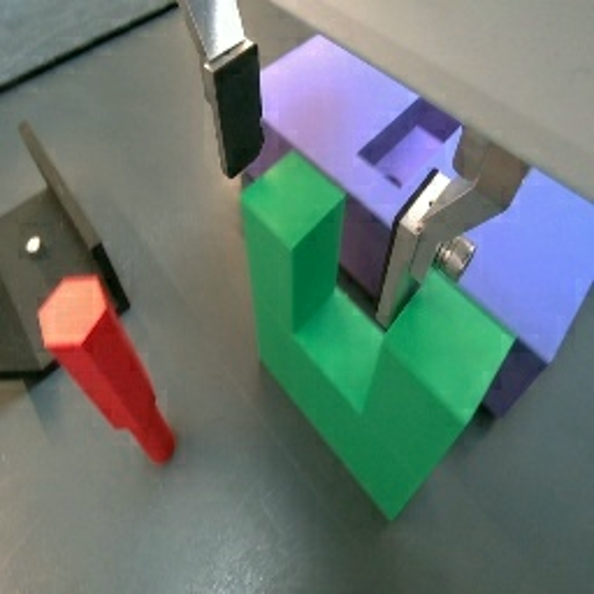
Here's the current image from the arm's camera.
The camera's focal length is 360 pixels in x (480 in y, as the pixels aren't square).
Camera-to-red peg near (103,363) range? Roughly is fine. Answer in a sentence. The camera is separated from the red peg near (103,363) by 125 millimeters.
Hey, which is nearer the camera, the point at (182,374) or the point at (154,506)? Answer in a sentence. In the depth comparison of the point at (182,374) and the point at (154,506), the closer one is the point at (154,506).
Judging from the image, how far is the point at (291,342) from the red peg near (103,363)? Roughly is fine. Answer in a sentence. The Euclidean distance from the point at (291,342) to the red peg near (103,363) measures 80 millimeters.
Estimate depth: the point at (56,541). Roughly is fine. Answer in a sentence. From the viewpoint of this photo, the point at (56,541) is 178 millimeters away.
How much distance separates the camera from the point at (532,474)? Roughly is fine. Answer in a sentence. As far as I can tell, the point at (532,474) is 190 millimeters from the camera.
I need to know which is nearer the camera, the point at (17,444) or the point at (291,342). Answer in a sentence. When the point at (17,444) and the point at (291,342) are compared by distance to the camera, the closer is the point at (291,342).
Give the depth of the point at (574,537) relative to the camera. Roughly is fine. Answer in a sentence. The point at (574,537) appears at a camera distance of 177 millimeters.
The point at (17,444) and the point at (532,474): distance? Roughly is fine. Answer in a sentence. The point at (17,444) and the point at (532,474) are 281 millimeters apart.
